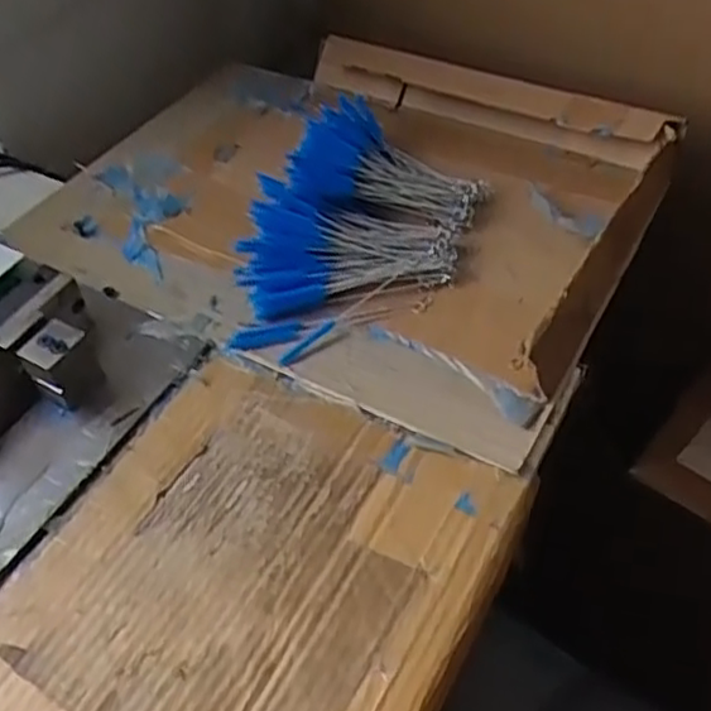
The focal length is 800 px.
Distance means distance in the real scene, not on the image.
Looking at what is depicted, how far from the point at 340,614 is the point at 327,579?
0.064ft

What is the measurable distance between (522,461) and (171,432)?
0.656ft

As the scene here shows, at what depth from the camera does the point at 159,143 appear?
640 millimetres

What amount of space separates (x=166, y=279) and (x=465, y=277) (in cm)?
20.3

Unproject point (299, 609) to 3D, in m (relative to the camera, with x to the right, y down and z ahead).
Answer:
(-0.027, 0.124, 0.392)

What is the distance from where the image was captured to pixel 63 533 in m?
0.421

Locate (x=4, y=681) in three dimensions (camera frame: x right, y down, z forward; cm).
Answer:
(-16.5, 15.3, 37.4)

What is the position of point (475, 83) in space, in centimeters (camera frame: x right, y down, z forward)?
(9.7, -22.0, 65.1)

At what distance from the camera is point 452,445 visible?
1.478 feet

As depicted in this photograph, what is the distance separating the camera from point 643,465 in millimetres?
758

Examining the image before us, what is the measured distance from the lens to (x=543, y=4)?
2.099 ft

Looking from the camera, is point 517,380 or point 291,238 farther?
point 291,238

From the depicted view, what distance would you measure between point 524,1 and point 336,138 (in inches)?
8.57

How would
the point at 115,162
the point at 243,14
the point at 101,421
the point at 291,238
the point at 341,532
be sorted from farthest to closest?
the point at 243,14
the point at 115,162
the point at 291,238
the point at 101,421
the point at 341,532

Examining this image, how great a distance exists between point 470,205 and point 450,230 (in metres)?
0.032

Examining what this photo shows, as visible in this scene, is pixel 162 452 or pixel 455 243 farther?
pixel 455 243

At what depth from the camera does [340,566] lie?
40.6 centimetres

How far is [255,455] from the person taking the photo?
451 millimetres

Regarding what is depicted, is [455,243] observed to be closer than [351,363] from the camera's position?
No

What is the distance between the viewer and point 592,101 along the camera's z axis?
62.8 cm

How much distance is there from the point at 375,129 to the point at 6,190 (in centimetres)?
30.1

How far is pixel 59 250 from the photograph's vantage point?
1.880 ft

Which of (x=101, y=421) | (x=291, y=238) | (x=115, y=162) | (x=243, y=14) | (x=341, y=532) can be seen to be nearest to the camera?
(x=341, y=532)
